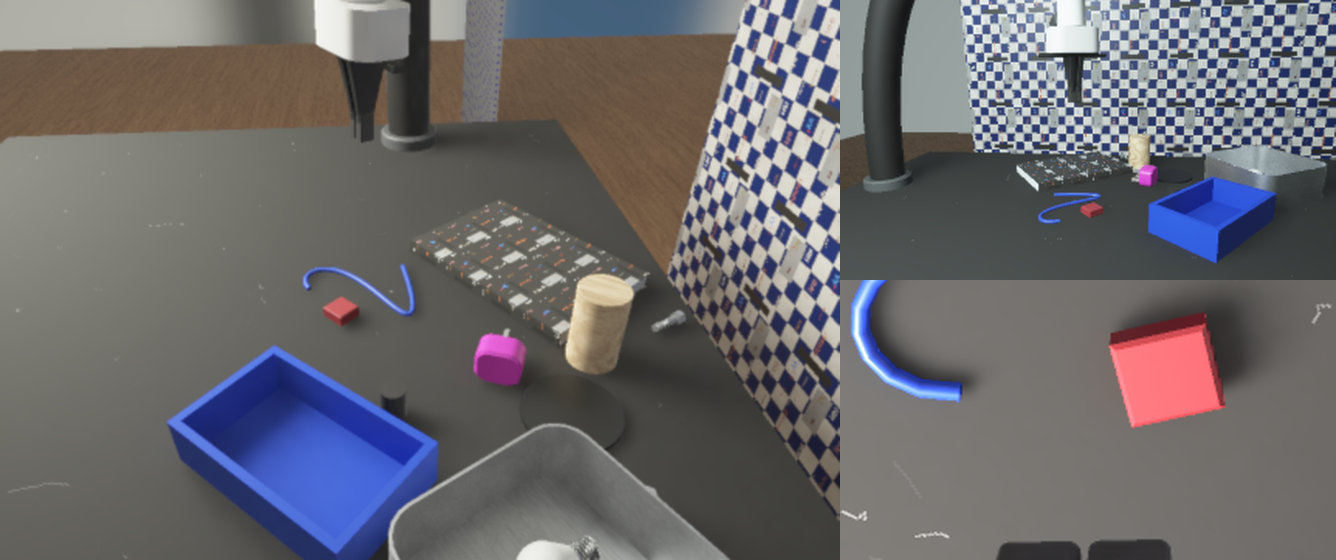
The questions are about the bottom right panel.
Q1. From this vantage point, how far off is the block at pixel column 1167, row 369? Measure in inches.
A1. Looks like 12.2 in.

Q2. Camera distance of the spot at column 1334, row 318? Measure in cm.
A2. 31.3 cm.

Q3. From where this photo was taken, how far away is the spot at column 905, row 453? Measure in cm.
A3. That's 33.9 cm.

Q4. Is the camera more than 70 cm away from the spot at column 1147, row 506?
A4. No

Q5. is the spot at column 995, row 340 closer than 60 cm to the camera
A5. Yes

